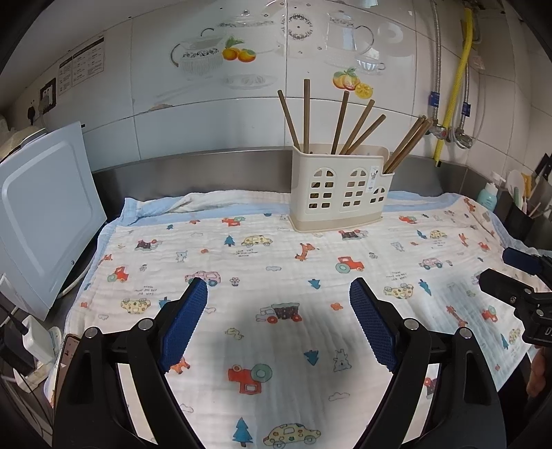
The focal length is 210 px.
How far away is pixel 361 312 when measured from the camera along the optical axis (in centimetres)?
9.6

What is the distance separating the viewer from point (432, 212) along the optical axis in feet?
1.457

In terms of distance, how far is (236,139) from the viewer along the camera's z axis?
41.6 centimetres

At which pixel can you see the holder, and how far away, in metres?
[340, 193], 0.341 metres

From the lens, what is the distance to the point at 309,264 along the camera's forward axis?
0.310 metres

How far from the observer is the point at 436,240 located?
35.0 centimetres

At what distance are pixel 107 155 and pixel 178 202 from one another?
23.8cm

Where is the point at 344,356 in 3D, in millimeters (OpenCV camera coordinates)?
(73, 145, 192)

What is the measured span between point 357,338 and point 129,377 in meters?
0.269

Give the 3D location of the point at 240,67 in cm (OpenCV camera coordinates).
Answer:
(-7.3, -30.3, 33.0)

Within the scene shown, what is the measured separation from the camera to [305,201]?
1.127 ft

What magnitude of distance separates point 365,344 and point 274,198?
0.334 meters

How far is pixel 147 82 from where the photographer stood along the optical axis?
0.304m

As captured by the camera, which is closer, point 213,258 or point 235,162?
point 213,258

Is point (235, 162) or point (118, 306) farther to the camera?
point (235, 162)

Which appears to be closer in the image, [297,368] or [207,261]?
[297,368]

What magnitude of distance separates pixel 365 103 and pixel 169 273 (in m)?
0.511

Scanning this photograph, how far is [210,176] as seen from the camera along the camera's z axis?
0.425 m

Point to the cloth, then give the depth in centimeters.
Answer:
(276, 276), 29.1 centimeters
